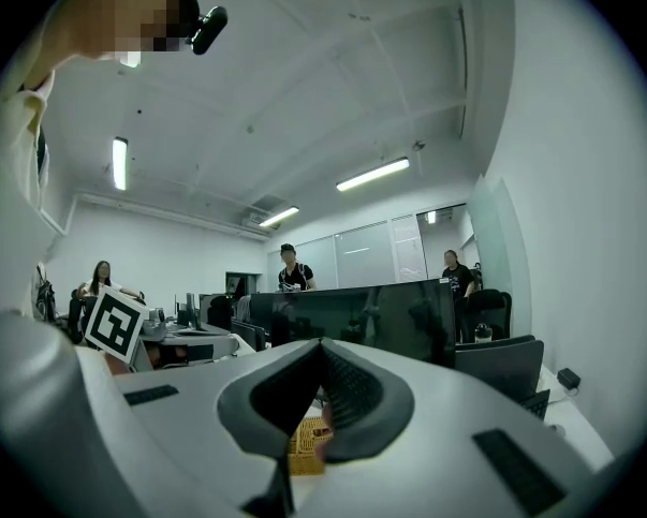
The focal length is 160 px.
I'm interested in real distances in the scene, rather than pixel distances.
Straight-line distance, pixel (182,334) to pixel (351,141)? ~10 feet
How far away does pixel (268,245) sit from the point where this was shot? About 15 feet.
Pixel (218,282) — depth? Around 12 feet.
I'd like the distance from the camera to pixel (180,209). Roughly 9 feet.
